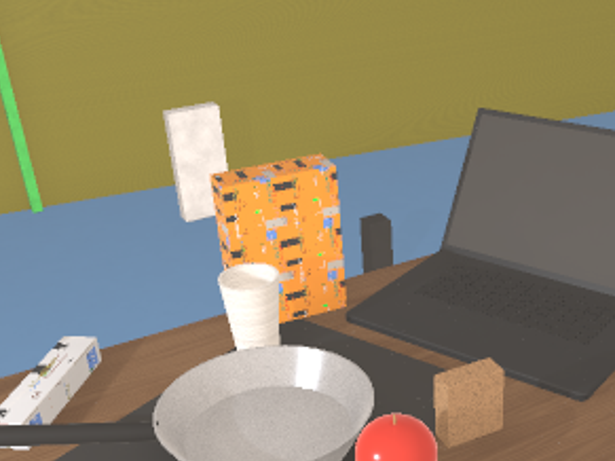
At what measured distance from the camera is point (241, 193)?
1139 mm

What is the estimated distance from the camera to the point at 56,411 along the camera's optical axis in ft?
3.508

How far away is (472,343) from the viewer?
1112mm

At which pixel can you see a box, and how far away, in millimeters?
(49, 385), 1067 millimeters

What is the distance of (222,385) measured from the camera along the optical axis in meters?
1.065

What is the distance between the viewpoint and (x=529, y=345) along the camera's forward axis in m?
1.095

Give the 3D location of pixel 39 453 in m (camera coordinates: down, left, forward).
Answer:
(0.248, 0.296, 1.007)

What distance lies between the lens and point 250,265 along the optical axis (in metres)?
1.139

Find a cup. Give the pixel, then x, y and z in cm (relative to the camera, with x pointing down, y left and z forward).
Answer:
(252, 305), at (9.1, 6.5, 108.5)

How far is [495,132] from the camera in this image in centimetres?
134.2

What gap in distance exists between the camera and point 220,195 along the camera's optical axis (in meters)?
1.140

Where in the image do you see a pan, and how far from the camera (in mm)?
(239, 419), 1020 mm
